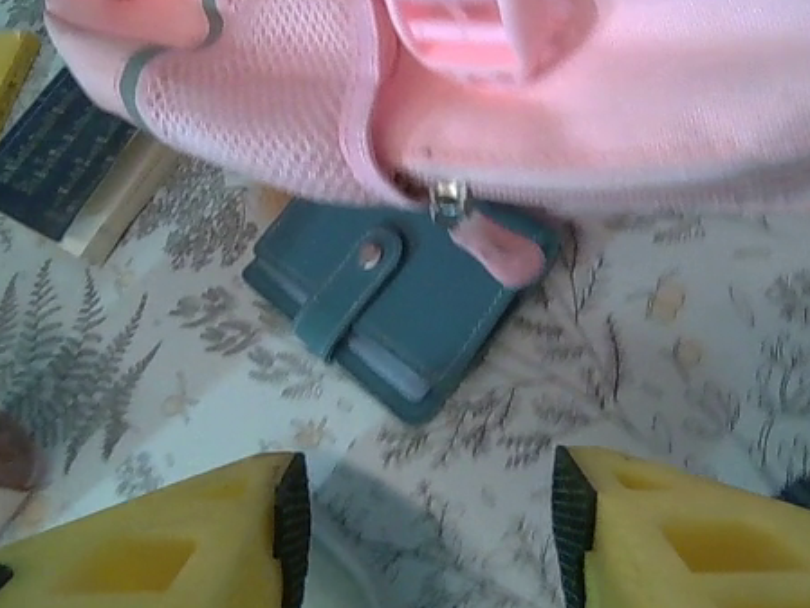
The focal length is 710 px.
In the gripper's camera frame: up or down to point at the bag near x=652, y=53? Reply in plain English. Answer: Head up to aim at the bag near x=652, y=53.
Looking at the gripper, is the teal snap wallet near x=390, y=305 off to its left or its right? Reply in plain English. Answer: Hmm, left.
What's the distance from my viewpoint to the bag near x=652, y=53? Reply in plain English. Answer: The bag near x=652, y=53 sits about 0.133 m away.
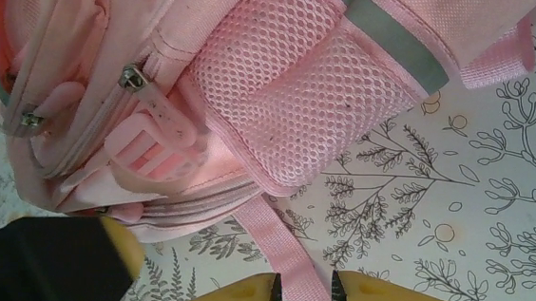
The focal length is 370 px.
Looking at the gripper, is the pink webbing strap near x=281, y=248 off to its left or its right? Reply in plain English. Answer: Hmm, left.
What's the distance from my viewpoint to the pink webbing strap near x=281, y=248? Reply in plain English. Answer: The pink webbing strap near x=281, y=248 sits about 0.230 m away.
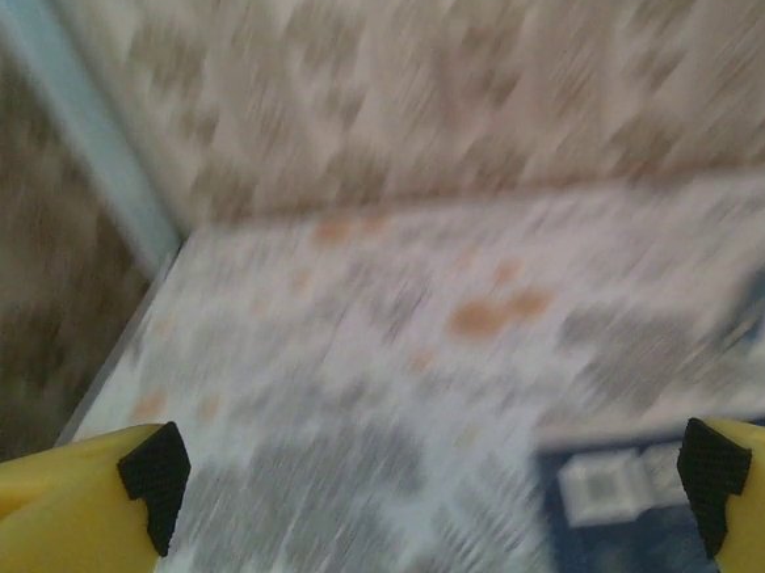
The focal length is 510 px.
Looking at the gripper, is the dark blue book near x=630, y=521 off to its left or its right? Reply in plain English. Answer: Hmm, right.
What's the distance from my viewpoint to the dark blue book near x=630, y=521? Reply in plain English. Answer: The dark blue book near x=630, y=521 sits about 0.244 m away.
